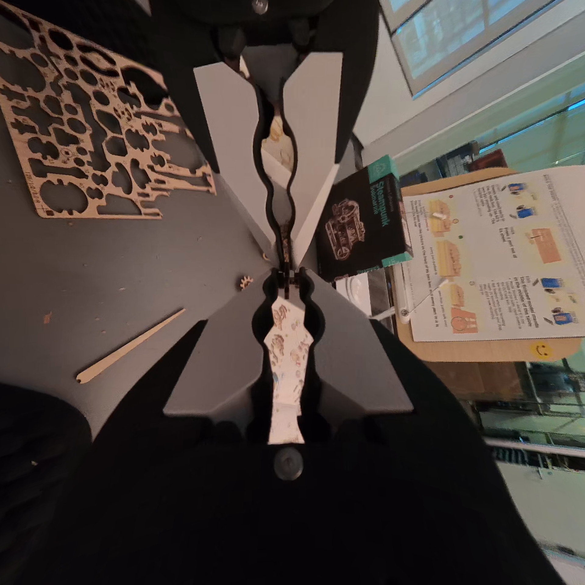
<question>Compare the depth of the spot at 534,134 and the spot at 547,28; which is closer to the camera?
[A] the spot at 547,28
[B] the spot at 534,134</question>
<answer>A</answer>
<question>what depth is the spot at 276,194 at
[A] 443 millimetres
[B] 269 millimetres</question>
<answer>A</answer>
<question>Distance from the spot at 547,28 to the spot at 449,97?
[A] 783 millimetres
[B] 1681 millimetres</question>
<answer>A</answer>
